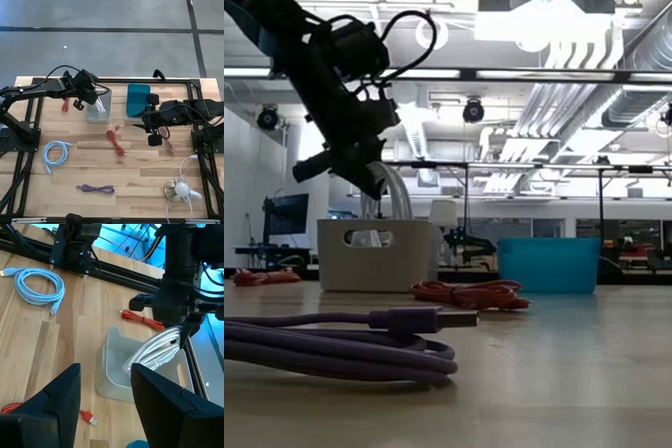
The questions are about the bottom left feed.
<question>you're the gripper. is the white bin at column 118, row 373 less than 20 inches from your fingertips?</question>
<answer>yep</answer>
